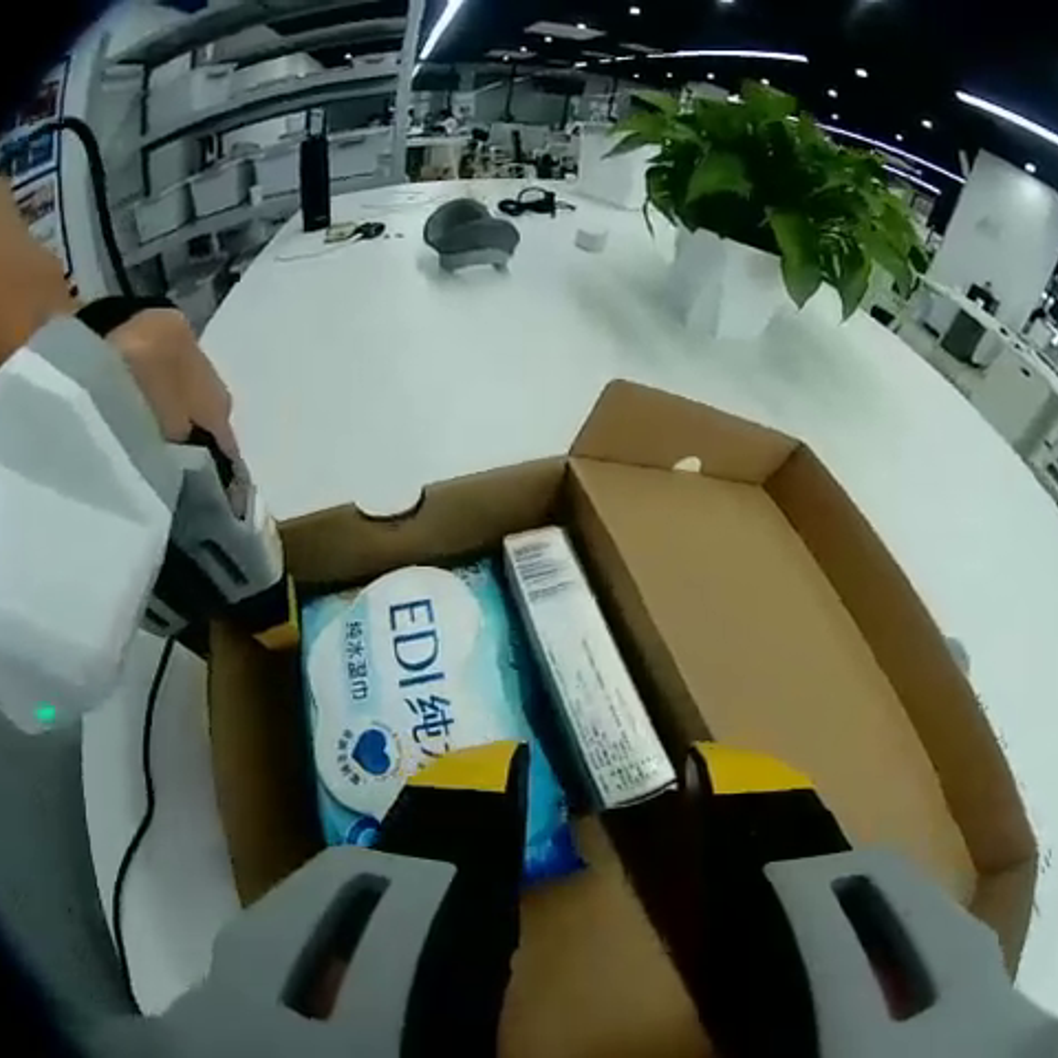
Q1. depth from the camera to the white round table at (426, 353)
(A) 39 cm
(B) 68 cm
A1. (A)

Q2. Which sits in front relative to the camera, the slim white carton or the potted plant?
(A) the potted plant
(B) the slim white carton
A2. (B)

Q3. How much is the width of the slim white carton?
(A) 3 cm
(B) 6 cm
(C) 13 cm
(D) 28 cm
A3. (A)

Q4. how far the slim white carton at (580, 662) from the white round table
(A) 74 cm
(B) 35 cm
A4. (B)

